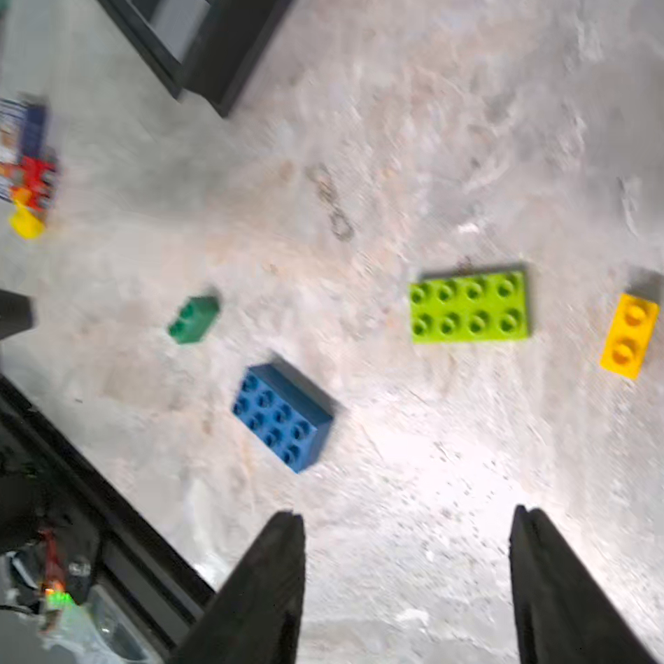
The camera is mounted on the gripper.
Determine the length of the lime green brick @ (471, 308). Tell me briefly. That's around 60 mm.
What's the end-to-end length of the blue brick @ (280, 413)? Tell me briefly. 61 mm or so.
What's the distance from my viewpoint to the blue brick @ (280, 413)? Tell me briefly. It's 283 mm away.
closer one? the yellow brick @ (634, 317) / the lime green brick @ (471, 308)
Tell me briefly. Going with the yellow brick.
